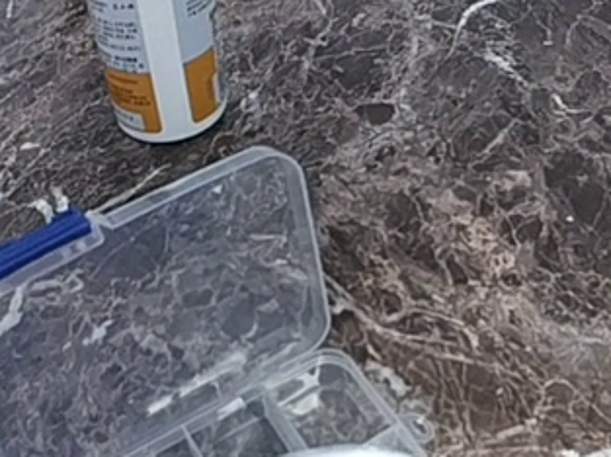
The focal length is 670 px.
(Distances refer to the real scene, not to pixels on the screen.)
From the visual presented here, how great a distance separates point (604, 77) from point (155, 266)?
25.5cm

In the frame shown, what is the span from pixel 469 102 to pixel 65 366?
21.1 centimetres

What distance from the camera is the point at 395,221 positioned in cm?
24.6

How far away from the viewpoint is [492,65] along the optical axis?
315 mm

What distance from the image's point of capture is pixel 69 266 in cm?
14.2

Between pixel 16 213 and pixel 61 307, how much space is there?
127mm

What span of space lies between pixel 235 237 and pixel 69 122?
16.5 cm

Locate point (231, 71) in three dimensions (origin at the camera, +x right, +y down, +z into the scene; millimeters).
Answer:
(-36, -75, 314)

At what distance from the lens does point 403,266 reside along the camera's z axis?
0.759 ft

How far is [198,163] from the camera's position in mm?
270

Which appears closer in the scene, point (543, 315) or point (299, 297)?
point (299, 297)

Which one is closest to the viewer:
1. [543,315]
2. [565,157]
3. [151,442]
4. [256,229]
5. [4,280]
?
[4,280]

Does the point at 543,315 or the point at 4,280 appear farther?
the point at 543,315

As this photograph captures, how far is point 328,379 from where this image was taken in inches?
7.96

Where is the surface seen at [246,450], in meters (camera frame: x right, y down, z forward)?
(-0.017, 0.064, 0.187)

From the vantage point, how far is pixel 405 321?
216mm

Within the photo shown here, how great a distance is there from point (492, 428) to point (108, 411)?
0.114 metres

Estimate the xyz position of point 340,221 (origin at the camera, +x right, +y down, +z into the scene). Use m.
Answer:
(0.013, -0.002, 0.246)

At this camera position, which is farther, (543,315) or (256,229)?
(543,315)

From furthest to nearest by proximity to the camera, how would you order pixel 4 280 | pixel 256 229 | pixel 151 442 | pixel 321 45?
pixel 321 45 > pixel 151 442 > pixel 256 229 > pixel 4 280

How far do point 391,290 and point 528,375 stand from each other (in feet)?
0.178

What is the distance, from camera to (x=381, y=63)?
12.41 inches

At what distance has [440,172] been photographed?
0.263 metres
